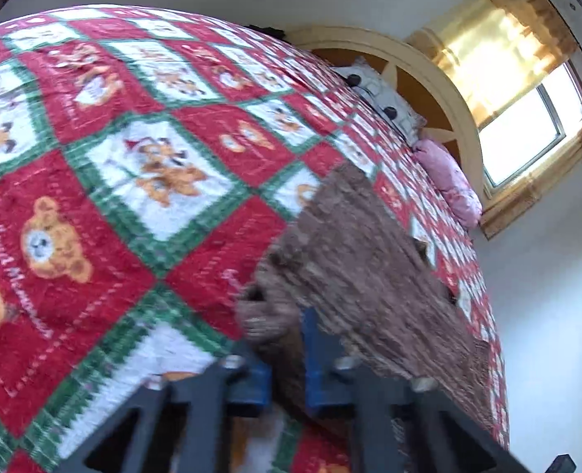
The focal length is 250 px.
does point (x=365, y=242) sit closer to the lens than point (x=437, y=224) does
yes
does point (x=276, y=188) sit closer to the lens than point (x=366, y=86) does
yes
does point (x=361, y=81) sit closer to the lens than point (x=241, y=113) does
no
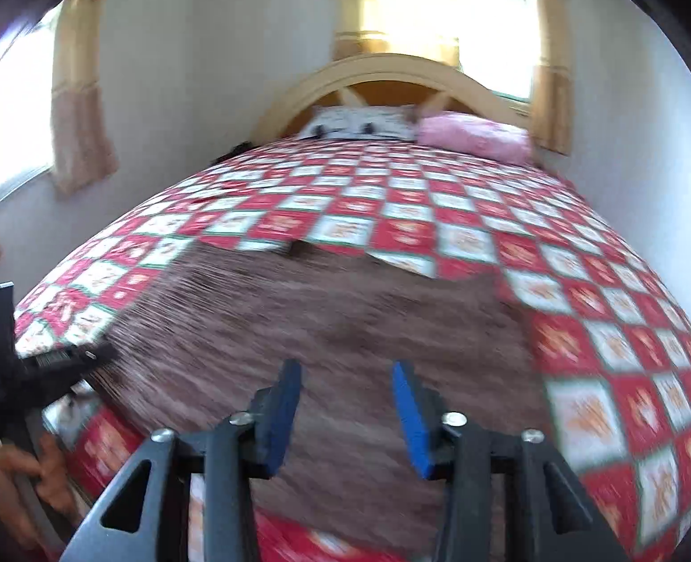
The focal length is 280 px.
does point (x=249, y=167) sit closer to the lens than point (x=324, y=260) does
no
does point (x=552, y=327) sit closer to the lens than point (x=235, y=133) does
yes
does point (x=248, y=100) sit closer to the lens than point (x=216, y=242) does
no
